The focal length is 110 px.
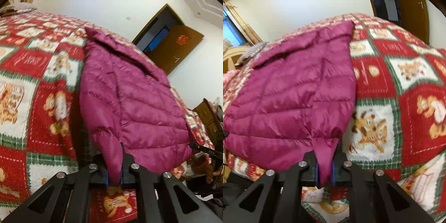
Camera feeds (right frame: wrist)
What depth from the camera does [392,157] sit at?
0.095m

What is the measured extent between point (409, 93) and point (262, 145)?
229 mm

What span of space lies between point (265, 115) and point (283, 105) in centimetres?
4.4

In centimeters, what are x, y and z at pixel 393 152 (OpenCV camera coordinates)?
(6.6, 4.4, 9.6)

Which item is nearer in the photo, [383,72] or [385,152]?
[385,152]

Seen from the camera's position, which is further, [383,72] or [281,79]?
[281,79]

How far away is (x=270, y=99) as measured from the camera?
16.6 centimetres

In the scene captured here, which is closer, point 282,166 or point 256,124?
point 282,166

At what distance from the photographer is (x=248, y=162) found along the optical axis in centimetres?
15.1

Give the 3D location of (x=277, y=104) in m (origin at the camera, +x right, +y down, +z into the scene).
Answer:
(-0.093, -0.013, 0.155)

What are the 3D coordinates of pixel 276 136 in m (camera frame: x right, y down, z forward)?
(-0.086, 0.036, 0.136)

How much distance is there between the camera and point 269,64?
0.272 metres

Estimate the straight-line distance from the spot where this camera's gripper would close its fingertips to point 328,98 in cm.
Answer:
6.1

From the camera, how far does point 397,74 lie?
0.139m

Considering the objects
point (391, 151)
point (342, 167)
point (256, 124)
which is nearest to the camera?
point (342, 167)

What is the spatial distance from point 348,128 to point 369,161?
0.162ft

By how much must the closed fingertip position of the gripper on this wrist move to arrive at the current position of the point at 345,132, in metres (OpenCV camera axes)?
(0.026, -0.017, 0.006)

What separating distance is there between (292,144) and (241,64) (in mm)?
1736

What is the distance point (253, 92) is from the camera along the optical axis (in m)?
0.211

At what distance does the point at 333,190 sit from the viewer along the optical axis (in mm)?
110

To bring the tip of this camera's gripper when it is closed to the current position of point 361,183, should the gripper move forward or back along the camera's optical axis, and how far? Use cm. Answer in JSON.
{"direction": "back", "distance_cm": 7.1}

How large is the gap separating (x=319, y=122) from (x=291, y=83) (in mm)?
104

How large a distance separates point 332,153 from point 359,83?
4.33 inches

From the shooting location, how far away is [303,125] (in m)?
0.129

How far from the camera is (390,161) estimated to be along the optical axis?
94 mm

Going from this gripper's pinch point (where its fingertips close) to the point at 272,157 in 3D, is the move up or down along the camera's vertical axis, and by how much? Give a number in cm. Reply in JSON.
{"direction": "down", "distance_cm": 2.6}

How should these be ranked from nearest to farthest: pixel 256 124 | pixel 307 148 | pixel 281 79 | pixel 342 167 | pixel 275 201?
pixel 275 201 → pixel 342 167 → pixel 307 148 → pixel 256 124 → pixel 281 79
